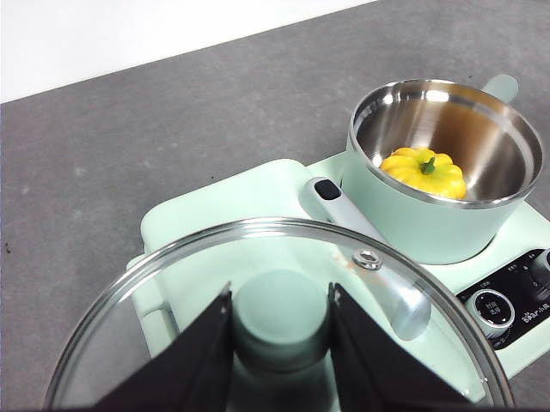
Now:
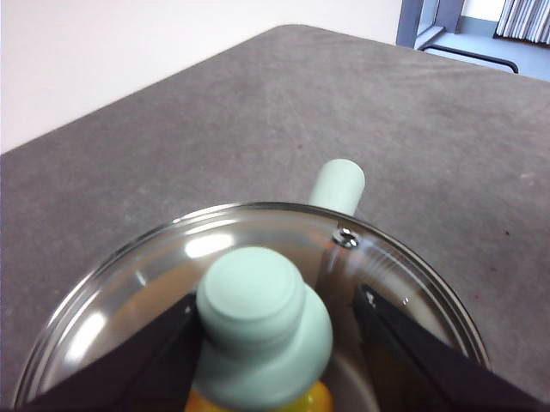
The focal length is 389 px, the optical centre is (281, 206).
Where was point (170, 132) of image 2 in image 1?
[373, 43]
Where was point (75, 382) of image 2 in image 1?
on the gripper
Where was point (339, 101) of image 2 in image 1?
[513, 50]
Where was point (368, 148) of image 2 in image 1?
[525, 90]
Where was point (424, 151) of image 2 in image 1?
out of view
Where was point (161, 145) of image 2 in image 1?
[366, 51]
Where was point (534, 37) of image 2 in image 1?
out of view
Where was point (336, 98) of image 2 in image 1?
[512, 47]
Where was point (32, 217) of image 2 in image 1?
[282, 76]
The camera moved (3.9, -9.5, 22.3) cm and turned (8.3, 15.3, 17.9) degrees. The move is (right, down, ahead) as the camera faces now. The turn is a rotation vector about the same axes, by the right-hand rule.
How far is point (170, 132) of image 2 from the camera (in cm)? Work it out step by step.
In image 1: (373, 43)
Lens distortion: small
Corrected for the turn = (373, 43) rotated by (-8.3, -15.3, -17.9) degrees = (225, 103)
Shift in x = 225 - 170 = 55 px
Pixels from centre = 225 - 281 = -56 px
Depth = (focal length × move right - pixels from centre × move ahead) / shift = (389 × 3.9 - (-56) × 22.3) / 55 = (1517.1 - (-1248.8)) / 55 = 2765.9 / 55 = 50.3 cm
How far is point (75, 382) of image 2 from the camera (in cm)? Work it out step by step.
In image 1: it moves with the camera, so can't triangulate
Depth ≈ 7.5 cm
